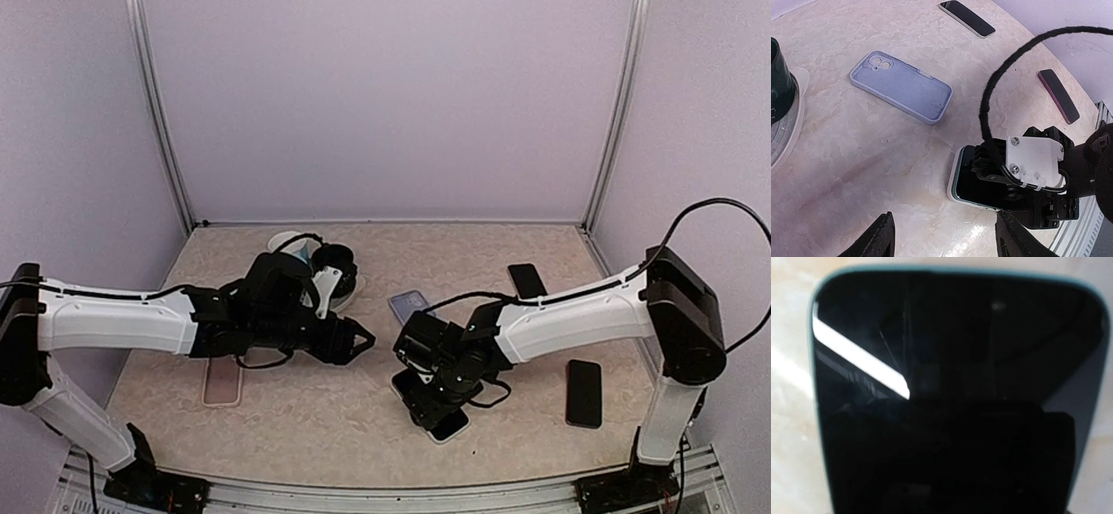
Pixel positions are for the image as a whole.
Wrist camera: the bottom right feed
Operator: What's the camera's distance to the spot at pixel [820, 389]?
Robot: 9.0 centimetres
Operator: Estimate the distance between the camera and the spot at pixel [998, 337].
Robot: 9.4 centimetres
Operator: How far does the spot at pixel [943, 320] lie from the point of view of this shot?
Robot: 9.3 centimetres
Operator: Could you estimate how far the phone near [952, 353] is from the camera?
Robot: 9.6 centimetres
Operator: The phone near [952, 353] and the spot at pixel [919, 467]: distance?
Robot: 4.5 centimetres
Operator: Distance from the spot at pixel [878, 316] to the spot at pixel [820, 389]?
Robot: 3.2 centimetres
